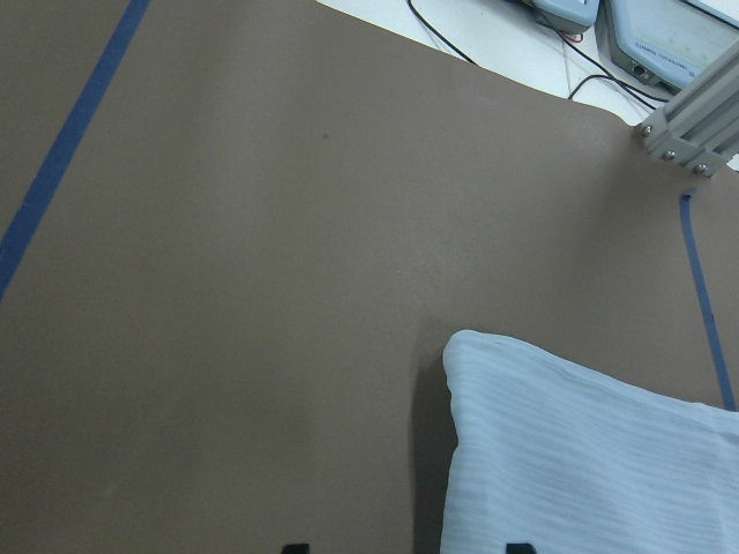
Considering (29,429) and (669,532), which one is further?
(669,532)

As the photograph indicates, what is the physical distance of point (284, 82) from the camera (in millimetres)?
321

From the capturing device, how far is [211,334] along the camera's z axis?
237 millimetres

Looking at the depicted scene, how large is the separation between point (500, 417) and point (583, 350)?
7.8 cm

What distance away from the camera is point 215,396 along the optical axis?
0.225 metres

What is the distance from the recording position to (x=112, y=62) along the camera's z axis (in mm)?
283

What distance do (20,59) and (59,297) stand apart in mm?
132

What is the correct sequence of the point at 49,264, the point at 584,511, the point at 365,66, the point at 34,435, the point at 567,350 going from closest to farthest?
the point at 34,435
the point at 49,264
the point at 584,511
the point at 567,350
the point at 365,66

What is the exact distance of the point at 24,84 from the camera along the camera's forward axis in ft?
0.850

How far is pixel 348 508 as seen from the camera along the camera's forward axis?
0.224 metres

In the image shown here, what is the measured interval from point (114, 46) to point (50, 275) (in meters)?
0.140

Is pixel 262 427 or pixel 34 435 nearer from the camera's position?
pixel 34 435

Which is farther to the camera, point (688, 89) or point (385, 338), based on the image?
point (688, 89)

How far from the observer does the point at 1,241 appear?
0.223 metres

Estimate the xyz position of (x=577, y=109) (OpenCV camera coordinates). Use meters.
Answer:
(0.161, -0.133, 0.417)

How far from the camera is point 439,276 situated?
0.297 m

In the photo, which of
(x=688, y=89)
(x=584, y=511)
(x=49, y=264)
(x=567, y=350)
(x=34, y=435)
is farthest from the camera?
(x=688, y=89)

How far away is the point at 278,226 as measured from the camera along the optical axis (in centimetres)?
27.4

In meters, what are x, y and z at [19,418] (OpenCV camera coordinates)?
(-0.129, 0.051, 0.197)

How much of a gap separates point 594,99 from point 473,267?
43.8 cm

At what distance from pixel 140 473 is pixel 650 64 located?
0.721 m

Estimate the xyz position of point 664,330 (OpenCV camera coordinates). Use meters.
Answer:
(0.187, 0.032, 0.340)

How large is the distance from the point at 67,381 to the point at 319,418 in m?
0.102
